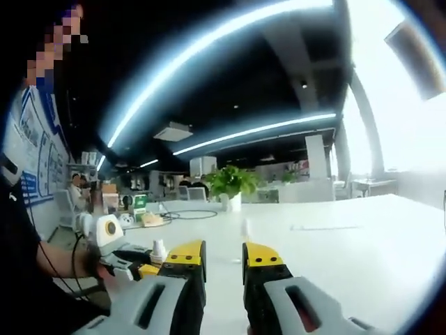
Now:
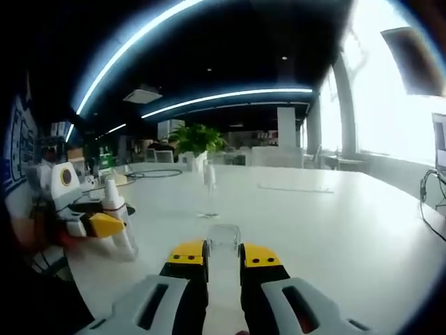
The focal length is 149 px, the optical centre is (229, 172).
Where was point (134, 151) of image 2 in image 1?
[167, 186]
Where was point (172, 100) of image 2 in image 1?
[203, 138]
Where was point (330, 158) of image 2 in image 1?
[361, 183]
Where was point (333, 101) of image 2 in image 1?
[357, 121]
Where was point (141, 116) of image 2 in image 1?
[173, 153]
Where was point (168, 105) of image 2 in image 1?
[200, 142]
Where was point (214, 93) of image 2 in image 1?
[243, 128]
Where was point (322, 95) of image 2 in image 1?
[345, 117]
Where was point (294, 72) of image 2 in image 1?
[316, 99]
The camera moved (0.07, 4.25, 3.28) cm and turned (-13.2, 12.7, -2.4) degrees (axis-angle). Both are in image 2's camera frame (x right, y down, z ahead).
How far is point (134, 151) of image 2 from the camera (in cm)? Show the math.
In image 1: (167, 186)
Lens distortion: too large to triangulate
Estimated depth ≈ 462.8 cm
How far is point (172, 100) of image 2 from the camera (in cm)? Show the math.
In image 1: (203, 138)
Lens distortion: too large to triangulate
Estimated depth ≈ 388.9 cm
